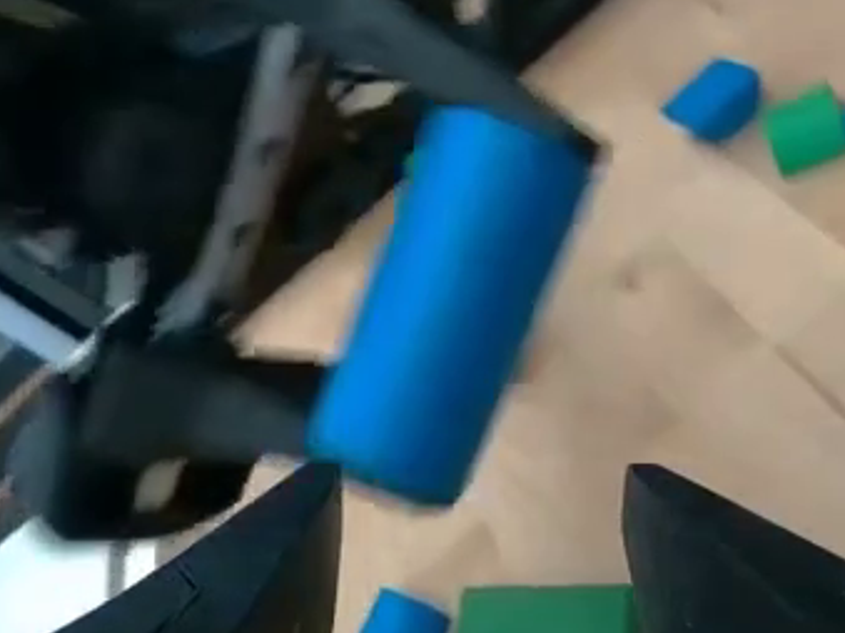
<question>will need to grip the blue cylinder located at (489, 205), how wide is it
In centimeters, please. Roughly is fine. Answer in JSON.</question>
<answer>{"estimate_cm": 3}</answer>
<question>If you measured the blue cylinder located at (489, 205) with a tape, what would you get along its longest side in centimeters? Roughly is fine. Answer in JSON.</question>
<answer>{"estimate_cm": 6}</answer>
<question>What's the z-distance of the blue cylinder located at (489, 205) from the camera in centimeters? Roughly is fine. Answer in JSON.</question>
<answer>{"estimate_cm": 13}</answer>
